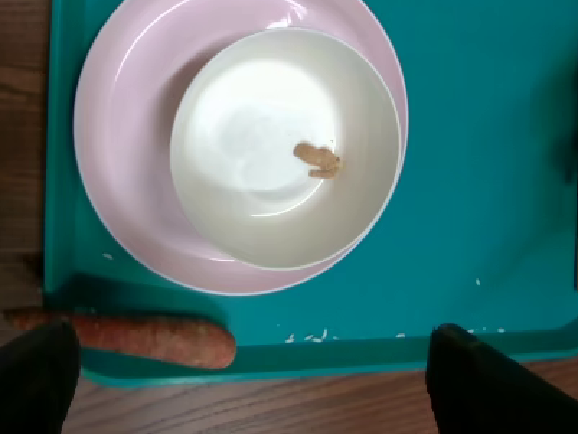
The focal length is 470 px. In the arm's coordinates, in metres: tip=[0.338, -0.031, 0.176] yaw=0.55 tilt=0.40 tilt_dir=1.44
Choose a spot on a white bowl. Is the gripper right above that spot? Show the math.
White bowl: at (287, 90)
Spot straight below the gripper: (175, 197)
Gap right in the image ≈ 0.066 m
Gap up in the image ≈ 0.057 m
Image right, in the arm's axes = (cos(yaw), sin(yaw)) = (cos(0.55), sin(0.55)) = (0.853, 0.523)
Image up, in the arm's axes = (-sin(yaw), cos(yaw)) = (-0.523, 0.853)
Move = gap right × image right + gap up × image up = 0.066 × (0.853, 0.523) + 0.057 × (-0.523, 0.853) = (0.026, 0.083) m
New position = tip + move = (0.338, -0.031) + (0.026, 0.083) = (0.364, 0.052) m
Length of the move = √(0.026² + 0.083²) = 0.087 m
Lined up (within 0.02 m)? 0.087 ≥ 0.02, so no
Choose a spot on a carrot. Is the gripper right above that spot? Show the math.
Carrot: at (182, 341)
Spot straight below the gripper: (175, 197)
Gap right in the image ≈ 0.002 m
Gap up in the image ≈ -0.081 m
Image right, in the arm's axes = (cos(yaw), sin(yaw)) = (cos(0.55), sin(0.55)) = (0.853, 0.523)
Image up, in the arm's axes = (-sin(yaw), cos(yaw)) = (-0.523, 0.853)
Move = gap right × image right + gap up × image up = 0.002 × (0.853, 0.523) + (-0.081) × (-0.523, 0.853) = (0.044, -0.068) m
New position = tip + move = (0.338, -0.031) + (0.044, -0.068) = (0.382, -0.099) m
Length of the move = √(0.044² + (-0.068)²) = 0.081 m
Lined up (within 0.02 m)? 0.081 ≥ 0.02, so no
